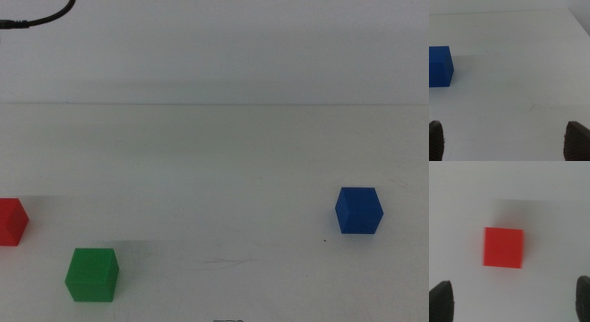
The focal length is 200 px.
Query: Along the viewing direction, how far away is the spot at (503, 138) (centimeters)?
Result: 26.6 cm
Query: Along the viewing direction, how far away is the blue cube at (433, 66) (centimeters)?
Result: 31.1 cm
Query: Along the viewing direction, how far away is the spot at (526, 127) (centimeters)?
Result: 28.0 cm
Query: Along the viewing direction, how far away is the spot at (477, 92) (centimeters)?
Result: 33.3 cm
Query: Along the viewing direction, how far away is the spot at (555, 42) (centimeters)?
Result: 45.9 cm
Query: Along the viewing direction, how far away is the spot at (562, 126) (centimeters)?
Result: 28.2 cm
